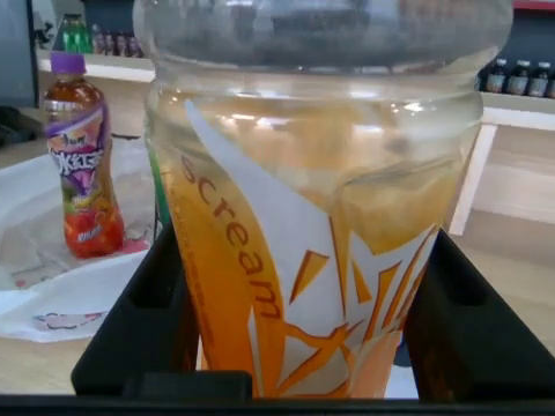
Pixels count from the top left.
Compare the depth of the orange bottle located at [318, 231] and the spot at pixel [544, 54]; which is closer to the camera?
the orange bottle located at [318, 231]
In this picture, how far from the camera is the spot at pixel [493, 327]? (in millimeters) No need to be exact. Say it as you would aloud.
seventy-four millimetres
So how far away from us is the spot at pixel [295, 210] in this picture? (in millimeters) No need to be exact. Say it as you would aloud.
sixty-three millimetres
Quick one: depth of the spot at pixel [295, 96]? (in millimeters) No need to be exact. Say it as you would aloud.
sixty-one millimetres
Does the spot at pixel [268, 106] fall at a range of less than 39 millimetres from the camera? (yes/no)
no
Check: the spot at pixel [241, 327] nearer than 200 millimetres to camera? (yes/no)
yes
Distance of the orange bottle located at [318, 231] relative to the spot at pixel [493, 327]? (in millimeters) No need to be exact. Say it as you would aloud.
forty millimetres
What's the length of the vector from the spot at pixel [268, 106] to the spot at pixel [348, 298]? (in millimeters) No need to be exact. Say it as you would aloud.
thirty-nine millimetres
